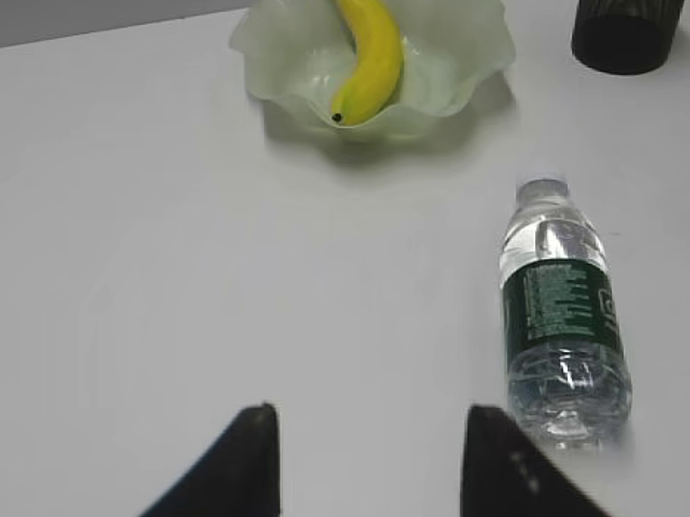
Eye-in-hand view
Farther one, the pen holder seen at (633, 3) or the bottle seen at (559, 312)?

Looks like the pen holder.

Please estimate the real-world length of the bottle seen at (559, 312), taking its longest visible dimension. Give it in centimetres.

Roughly 16.2 cm.

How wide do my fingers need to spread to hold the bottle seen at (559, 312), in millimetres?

It measures about 56 mm.

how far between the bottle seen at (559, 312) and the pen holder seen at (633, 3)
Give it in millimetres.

I'd say 298 mm.

